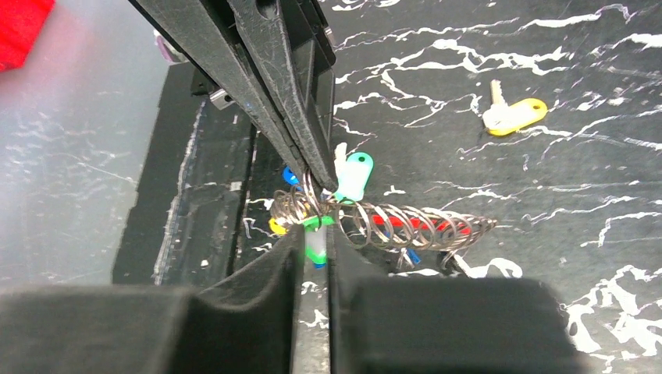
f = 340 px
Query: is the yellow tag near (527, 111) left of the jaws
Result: no
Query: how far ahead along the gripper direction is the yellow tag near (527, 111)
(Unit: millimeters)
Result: The approach depth from the fingertips to the yellow tag near (527, 111) is about 138 millimeters.
